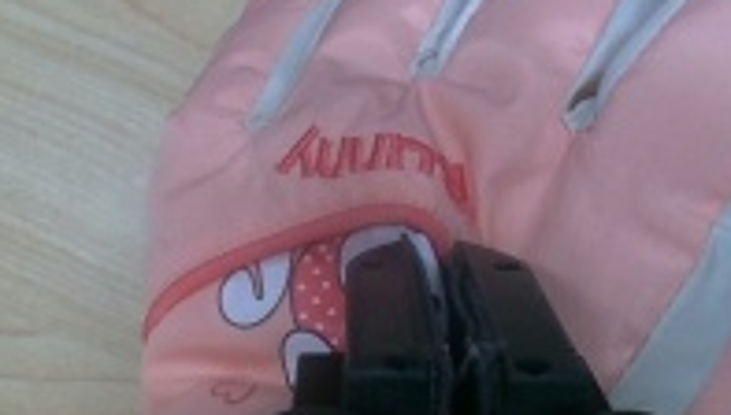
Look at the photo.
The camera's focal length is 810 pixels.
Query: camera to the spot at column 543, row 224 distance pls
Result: 131 mm
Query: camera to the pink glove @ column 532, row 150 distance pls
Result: 139 mm
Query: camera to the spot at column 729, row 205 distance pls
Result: 123 mm
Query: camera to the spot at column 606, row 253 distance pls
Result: 125 mm
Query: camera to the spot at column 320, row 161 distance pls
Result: 131 mm
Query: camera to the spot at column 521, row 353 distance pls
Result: 80 mm
